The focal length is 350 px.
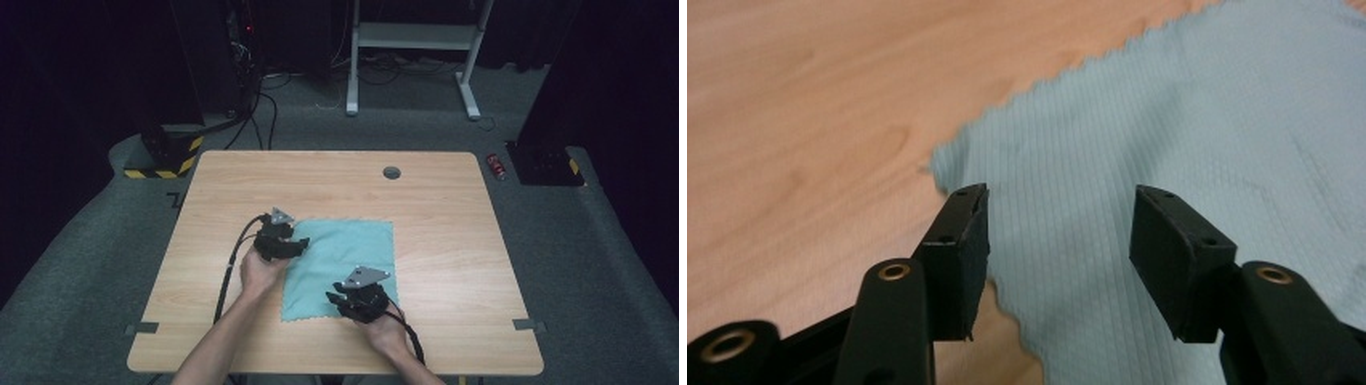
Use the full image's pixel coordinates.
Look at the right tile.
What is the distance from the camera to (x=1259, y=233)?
0.126 m

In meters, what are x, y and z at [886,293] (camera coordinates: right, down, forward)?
(-0.025, 0.018, 0.061)

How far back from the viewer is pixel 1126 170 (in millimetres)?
136

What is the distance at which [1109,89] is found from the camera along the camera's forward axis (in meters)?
0.156

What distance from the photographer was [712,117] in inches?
5.44

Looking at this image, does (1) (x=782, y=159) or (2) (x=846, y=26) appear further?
(2) (x=846, y=26)

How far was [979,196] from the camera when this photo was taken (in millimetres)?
93

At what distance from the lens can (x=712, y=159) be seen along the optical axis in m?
0.129

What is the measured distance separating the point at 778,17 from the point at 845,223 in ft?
0.399

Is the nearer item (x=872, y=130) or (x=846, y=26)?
(x=872, y=130)

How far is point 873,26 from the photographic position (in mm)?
169

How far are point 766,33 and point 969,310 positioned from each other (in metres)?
0.172

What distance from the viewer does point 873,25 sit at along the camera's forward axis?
17.0 cm

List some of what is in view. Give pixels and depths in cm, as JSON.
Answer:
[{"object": "cloth", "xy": [1168, 121], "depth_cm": 14.9}]

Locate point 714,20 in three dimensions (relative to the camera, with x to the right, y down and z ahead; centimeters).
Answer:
(-14.8, -8.2, 16.5)

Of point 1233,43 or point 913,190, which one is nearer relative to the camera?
point 913,190

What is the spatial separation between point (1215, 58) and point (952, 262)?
167 millimetres

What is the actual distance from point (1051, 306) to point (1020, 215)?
3.3cm
